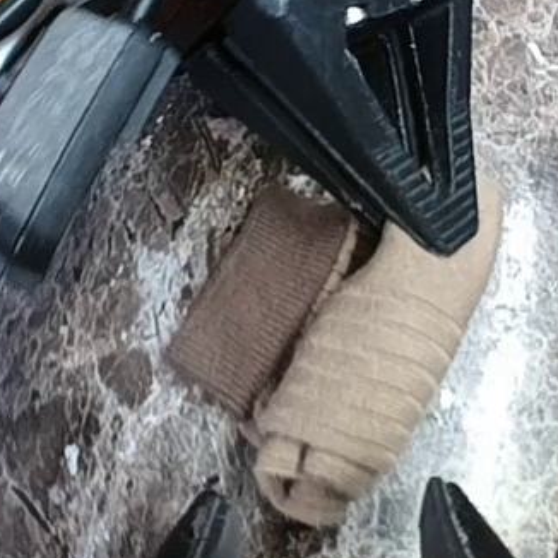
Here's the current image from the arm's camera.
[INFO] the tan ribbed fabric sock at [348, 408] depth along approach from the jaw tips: 3.3 cm.
